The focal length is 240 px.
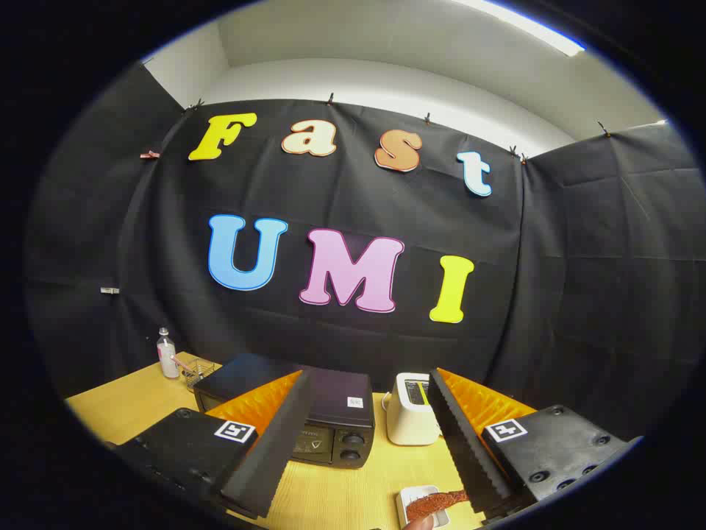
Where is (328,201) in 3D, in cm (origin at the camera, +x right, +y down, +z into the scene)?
(-9.4, -27.1, 86.4)

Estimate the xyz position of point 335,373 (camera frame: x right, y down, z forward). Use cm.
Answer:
(-4.3, 28.1, 49.6)

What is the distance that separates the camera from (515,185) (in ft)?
3.130

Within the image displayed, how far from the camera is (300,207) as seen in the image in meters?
0.856

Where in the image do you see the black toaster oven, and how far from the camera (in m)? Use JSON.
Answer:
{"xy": [326, 419], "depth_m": 0.305}

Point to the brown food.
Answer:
(435,503)

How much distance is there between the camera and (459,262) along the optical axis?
89.8 centimetres

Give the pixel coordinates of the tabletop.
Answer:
(113, 408)

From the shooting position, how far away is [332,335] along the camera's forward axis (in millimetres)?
837

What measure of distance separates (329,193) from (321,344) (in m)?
0.635

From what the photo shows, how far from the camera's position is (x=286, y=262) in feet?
2.765

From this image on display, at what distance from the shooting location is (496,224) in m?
0.932

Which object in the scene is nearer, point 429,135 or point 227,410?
point 227,410

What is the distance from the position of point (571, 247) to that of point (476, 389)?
3.416ft

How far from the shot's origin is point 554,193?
2.598 feet

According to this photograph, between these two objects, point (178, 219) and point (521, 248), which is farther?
point (521, 248)

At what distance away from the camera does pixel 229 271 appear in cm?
82.1

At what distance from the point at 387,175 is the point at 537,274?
2.683 ft

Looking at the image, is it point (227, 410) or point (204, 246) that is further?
point (204, 246)

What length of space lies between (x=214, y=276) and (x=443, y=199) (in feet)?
3.178
